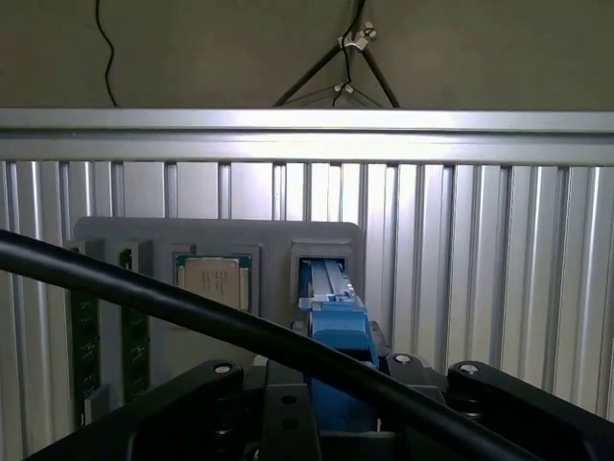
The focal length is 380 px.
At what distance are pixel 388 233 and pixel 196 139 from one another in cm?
15.3

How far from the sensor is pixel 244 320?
0.080m

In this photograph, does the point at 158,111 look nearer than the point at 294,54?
Yes

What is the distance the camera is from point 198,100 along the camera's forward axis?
1.072m

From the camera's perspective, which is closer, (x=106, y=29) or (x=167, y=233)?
(x=167, y=233)

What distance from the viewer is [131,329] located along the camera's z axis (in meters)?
0.256

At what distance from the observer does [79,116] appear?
26.8 cm

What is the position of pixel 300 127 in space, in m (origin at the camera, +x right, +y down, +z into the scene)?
(-0.004, -0.076, 0.267)

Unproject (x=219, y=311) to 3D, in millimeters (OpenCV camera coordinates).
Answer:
(-18, 16, 79)

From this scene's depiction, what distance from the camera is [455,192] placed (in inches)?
10.54

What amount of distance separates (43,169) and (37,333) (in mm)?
125

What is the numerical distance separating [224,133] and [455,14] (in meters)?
1.091

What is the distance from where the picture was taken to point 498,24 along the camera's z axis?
1.072 metres

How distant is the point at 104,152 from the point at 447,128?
246mm

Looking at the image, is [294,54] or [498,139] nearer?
[498,139]

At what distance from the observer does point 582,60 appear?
106.9cm

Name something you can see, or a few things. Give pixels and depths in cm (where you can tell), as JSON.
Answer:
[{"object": "square silver processor chip", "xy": [217, 281], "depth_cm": 25.3}, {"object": "holder", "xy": [145, 235], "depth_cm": 26.6}, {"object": "black cable", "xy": [145, 292]}]

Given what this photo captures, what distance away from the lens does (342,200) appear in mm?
270
